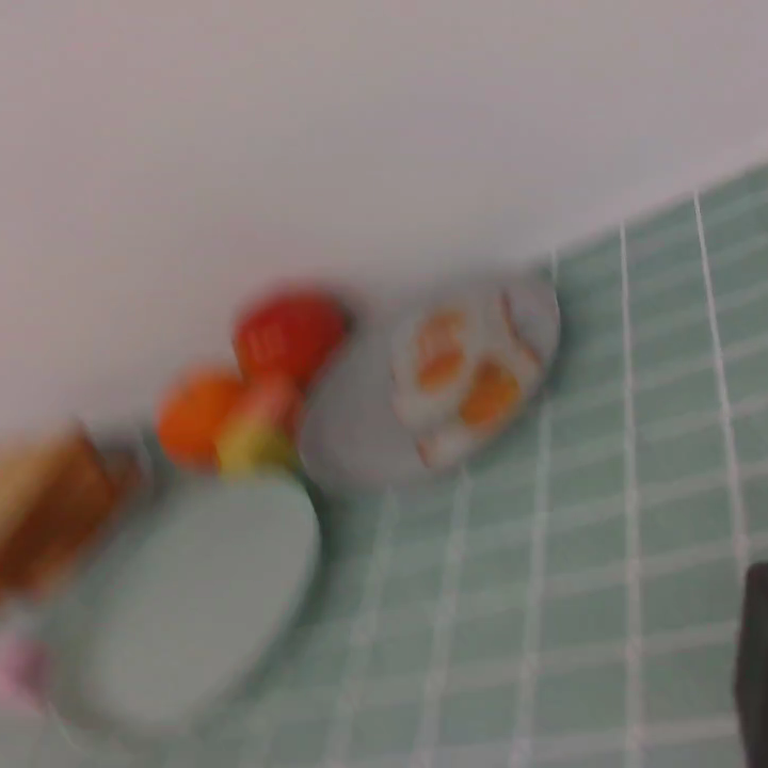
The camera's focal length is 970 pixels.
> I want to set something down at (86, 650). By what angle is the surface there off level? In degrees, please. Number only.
26
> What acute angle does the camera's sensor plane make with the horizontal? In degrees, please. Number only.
58
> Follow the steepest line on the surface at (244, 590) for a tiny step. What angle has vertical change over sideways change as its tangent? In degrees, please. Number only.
2
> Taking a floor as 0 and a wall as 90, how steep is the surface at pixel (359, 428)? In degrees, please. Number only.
3
